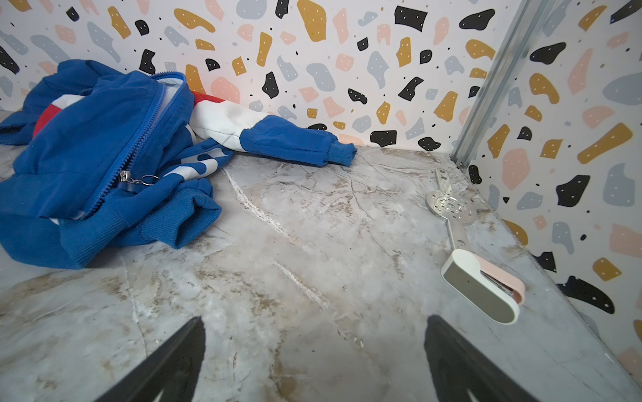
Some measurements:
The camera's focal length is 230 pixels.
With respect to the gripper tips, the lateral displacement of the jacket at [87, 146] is 236 mm left.
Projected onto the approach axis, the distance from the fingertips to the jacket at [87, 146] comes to 174 mm.
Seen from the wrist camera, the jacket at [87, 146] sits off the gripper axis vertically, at 28 mm up.
